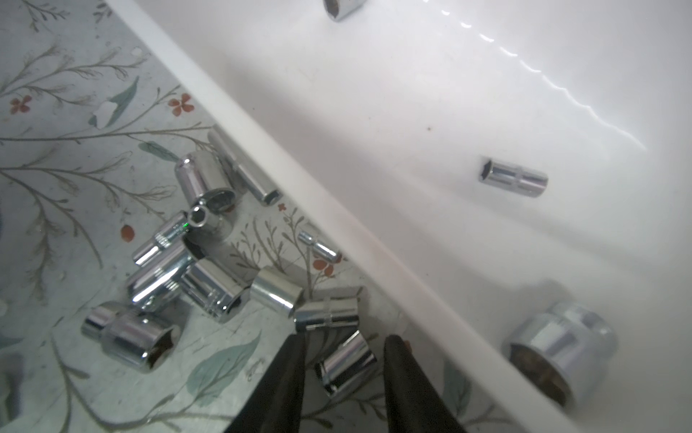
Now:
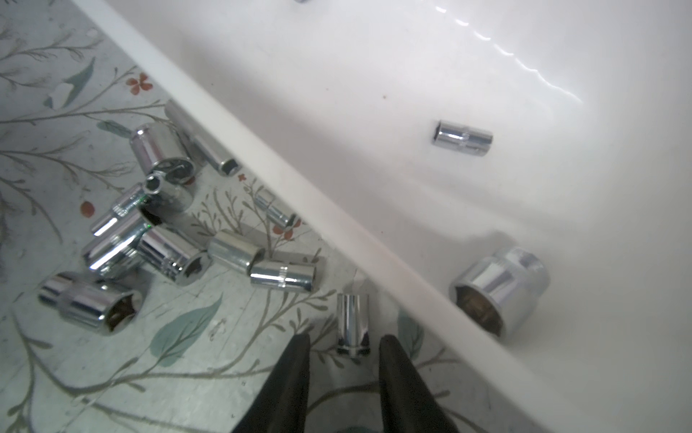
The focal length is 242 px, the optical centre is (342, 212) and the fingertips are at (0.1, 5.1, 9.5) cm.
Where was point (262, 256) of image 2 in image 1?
[303, 296]
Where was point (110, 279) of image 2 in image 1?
[151, 313]
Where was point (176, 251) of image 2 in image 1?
[220, 288]
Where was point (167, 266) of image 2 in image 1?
[211, 304]
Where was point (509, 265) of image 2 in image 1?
[571, 326]
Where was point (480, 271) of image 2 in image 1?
[538, 330]
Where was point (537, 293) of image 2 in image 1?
[605, 359]
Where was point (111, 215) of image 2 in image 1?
[153, 244]
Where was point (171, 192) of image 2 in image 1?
[214, 224]
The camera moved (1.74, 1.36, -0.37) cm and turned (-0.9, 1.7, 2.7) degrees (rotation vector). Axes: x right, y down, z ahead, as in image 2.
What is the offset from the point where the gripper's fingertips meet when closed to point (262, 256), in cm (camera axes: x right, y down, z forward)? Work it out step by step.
Same point in image 1: (303, 296)
Lens distortion: small
Without the rotation = (303, 296) rotated by (0.9, -1.7, -2.7) degrees = (300, 294)
Parallax in x = 300 − 262 = 38 px
Pixels from centre = 300 − 342 = -42 px
Depth = (focal length × move right − pixels from centre × move ahead) ÷ parallax = (242 × 1.74 − (-42) × (-0.37)) ÷ 38 = (421.08 − 15.54) ÷ 38 = 405.54 ÷ 38 = 10.7 cm
Right of the camera ≈ -3.5 cm
Down from the camera ≈ 1.8 cm
From the fingertips = (right, down, depth) − fingertips = (-3.5, 1.8, 10.7) − (0.1, 5.1, 9.5) = (-3.6, -3.3, 1.2) cm
Between the fingers? no
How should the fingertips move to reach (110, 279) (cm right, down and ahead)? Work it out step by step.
Same point in image 1: (151, 313)
Lens distortion: small
Without the rotation = (151, 313) rotated by (0.9, -1.7, -2.7) degrees = (145, 320)
Parallax in y = 320 − 279 = 41 px
Pixels from centre = 320 − 212 = 108 px
Depth = (focal length × move down − pixels from centre × move ahead) ÷ parallax = (242 × 1.36 − 108 × (-0.37)) ÷ 41 = (329.12 − (-39.96)) ÷ 41 = 369.08 ÷ 41 = 9.0 cm
Right of the camera ≈ -8.7 cm
Down from the camera ≈ 2.3 cm
From the fingertips = (right, down, depth) − fingertips = (-8.7, 2.3, 9.0) − (0.1, 5.1, 9.5) = (-8.8, -2.8, -0.5) cm
Between the fingers? no
